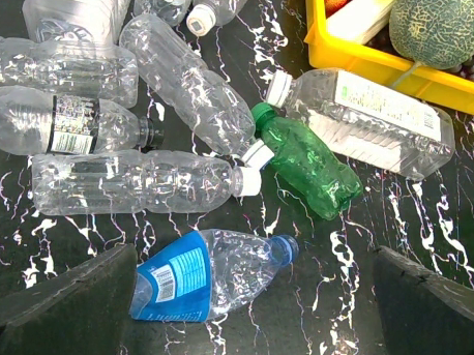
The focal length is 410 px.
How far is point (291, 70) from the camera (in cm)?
56.0
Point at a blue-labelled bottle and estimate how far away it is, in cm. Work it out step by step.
Position in the image: (212, 270)
Edge pixels: (213, 229), (213, 318)
Span in the image = 318 - 229 = 89 px
Actual span ~ 8.4 cm
Depth = focal length * actual span / span in the image = 410 * 8.4 / 89 = 38.7 cm
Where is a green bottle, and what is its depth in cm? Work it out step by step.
Position in the image: (304, 161)
Edge pixels: (252, 109), (348, 205)
Span in the image = sqrt((348 - 252)**2 + (205 - 109)**2) = 136 px
Actual span ~ 16.0 cm
Depth = focal length * actual span / span in the image = 410 * 16.0 / 136 = 48.2 cm
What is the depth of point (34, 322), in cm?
8.2
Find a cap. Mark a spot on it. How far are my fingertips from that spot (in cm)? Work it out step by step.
Where the fingertips would meet: pixel (251, 254), depth ~ 14.9 cm
Cap: pixel (282, 81), depth ~ 46.7 cm
Ahead = object depth - fingertip depth = 46.7 - 14.9 = 31.8 cm
Right of the fingertips ~ 3.1 cm
Down from the fingertips ~ -15.9 cm
Distance = sqrt(ahead**2 + right**2 + down**2) = sqrt(31.8**2 + 3.1**2 + (-15.9)**2) = 35.7 cm
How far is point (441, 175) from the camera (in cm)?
56.8
